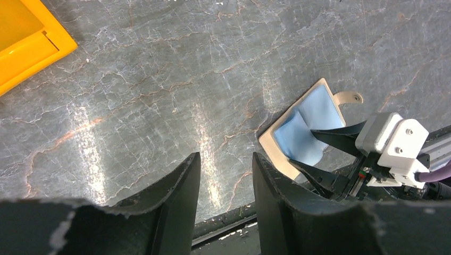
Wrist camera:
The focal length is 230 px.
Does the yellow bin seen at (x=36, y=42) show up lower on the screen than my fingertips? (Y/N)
N.
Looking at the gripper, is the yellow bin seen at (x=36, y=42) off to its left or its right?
Horizontally, the yellow bin seen at (x=36, y=42) is offset from the gripper to the left.
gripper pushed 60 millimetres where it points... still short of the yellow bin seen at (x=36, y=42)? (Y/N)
Y
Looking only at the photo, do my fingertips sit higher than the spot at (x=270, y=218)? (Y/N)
Y.
